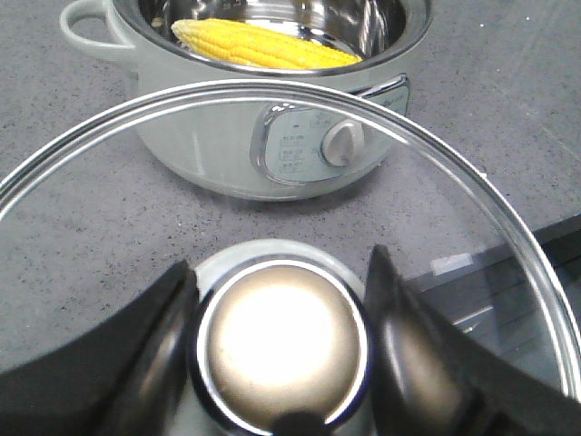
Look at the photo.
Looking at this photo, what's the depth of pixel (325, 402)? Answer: 9.4 centimetres
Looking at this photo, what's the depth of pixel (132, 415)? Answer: 7.5 centimetres
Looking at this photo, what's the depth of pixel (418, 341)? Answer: 9.0 centimetres
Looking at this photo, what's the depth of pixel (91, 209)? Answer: 35.5 centimetres
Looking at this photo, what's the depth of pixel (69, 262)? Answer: 32.4 centimetres
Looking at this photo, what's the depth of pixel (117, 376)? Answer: 6.9 centimetres
